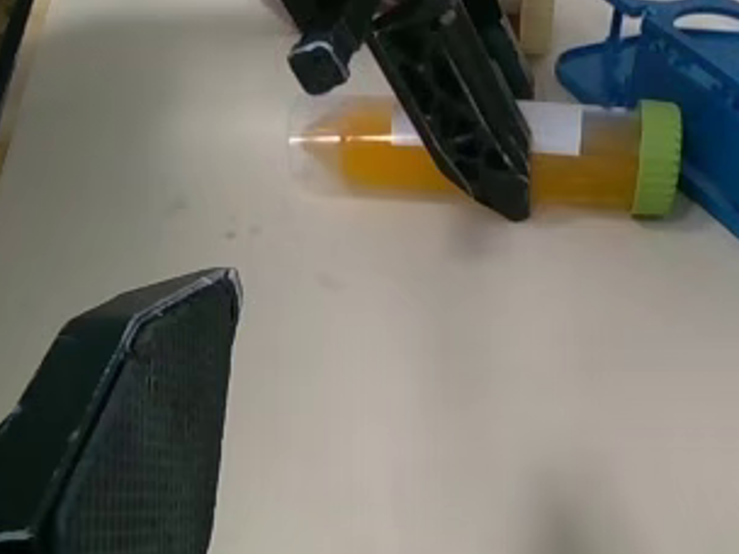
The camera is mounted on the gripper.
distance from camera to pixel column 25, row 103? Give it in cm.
about 33.9 cm

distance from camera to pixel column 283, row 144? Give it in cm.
about 31.4 cm

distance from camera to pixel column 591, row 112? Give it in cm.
about 28.1 cm

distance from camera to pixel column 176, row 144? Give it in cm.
about 31.6 cm

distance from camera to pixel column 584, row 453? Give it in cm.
about 21.3 cm

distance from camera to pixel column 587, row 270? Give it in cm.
about 26.2 cm

